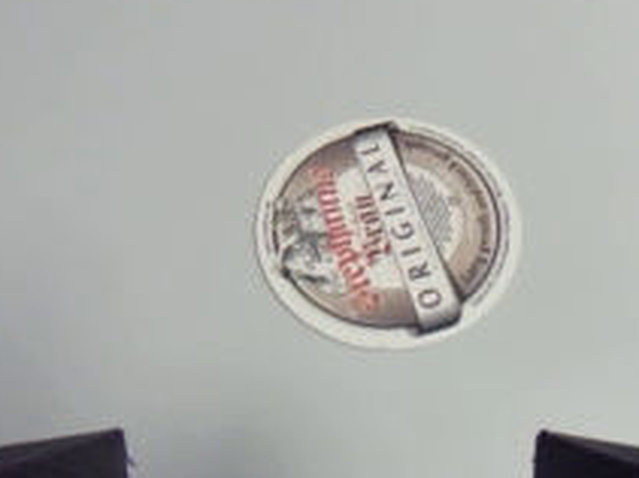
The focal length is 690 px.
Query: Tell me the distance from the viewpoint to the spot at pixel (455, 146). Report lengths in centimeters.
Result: 27.8 cm
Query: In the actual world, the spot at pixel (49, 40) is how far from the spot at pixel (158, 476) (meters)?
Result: 0.229 m
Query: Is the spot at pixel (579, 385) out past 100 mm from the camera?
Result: Yes
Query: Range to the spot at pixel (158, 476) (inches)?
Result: 8.8 in
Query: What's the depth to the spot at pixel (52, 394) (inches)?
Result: 9.5 in
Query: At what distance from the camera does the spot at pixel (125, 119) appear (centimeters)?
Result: 29.9 cm
